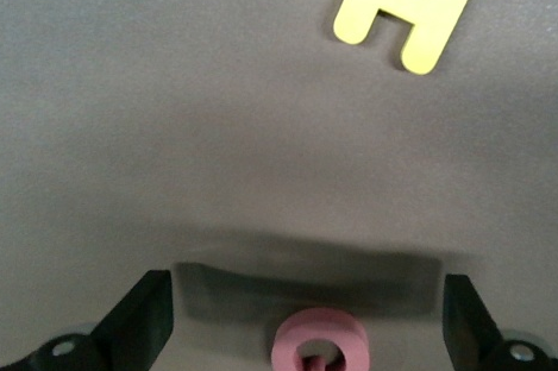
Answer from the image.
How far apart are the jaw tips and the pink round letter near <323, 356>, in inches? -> 0.8 inches
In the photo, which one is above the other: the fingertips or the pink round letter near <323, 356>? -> the fingertips
